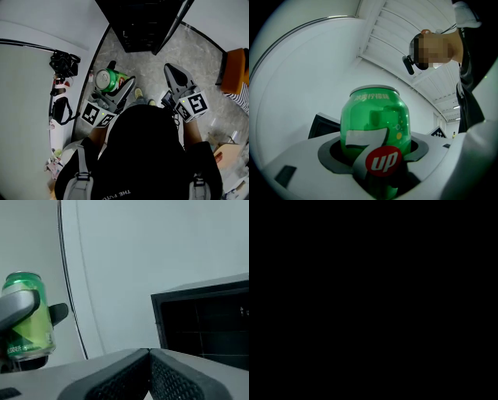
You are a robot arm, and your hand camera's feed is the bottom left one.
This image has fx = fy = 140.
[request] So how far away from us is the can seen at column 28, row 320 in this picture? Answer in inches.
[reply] Around 6.9 in.
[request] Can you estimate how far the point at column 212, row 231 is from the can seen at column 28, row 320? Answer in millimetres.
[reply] ~1226 mm
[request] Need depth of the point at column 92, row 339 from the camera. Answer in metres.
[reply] Depth: 0.857 m.
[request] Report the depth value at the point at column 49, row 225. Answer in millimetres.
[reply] Maybe 954 mm.
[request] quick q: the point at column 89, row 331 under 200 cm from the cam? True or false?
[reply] true
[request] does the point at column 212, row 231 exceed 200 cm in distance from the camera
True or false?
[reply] false
